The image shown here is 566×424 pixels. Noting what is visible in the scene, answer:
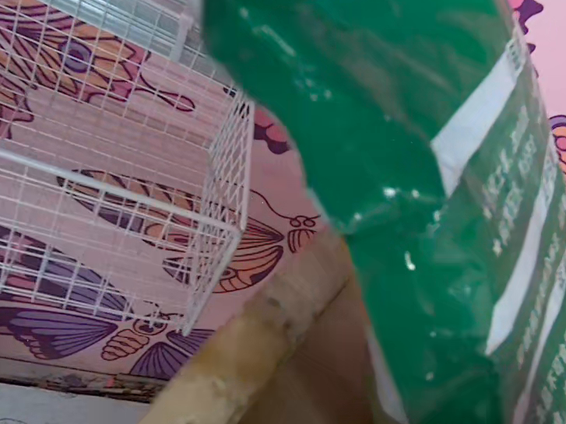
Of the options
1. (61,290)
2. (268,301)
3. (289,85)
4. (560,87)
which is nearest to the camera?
(289,85)

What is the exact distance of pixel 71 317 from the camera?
1.888 feet

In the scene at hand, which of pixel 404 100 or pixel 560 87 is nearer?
pixel 404 100

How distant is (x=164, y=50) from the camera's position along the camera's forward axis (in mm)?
351

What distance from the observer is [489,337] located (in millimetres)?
79

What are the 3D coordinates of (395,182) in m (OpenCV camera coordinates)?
(0.016, -0.004, 0.069)

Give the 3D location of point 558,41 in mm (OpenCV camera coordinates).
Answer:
(216, -125, 379)

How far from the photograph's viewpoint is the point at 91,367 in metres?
0.62

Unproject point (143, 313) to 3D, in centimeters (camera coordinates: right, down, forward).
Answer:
(-13.4, 9.9, 58.2)

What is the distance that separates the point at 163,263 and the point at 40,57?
201mm

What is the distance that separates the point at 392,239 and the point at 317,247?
0.07m

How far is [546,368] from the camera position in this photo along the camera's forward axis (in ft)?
0.34

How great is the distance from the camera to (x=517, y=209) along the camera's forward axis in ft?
0.30

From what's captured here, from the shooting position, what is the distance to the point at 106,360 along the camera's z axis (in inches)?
24.43

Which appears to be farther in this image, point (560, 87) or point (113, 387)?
point (113, 387)

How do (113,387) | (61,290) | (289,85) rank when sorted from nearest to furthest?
(289,85)
(61,290)
(113,387)

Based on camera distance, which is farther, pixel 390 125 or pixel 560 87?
pixel 560 87

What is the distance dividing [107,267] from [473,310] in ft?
1.63

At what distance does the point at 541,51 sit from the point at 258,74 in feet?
1.29

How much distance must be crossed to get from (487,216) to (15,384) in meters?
0.59

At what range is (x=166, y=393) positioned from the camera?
4.16 inches

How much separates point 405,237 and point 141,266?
49.2cm

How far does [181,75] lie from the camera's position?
0.41m
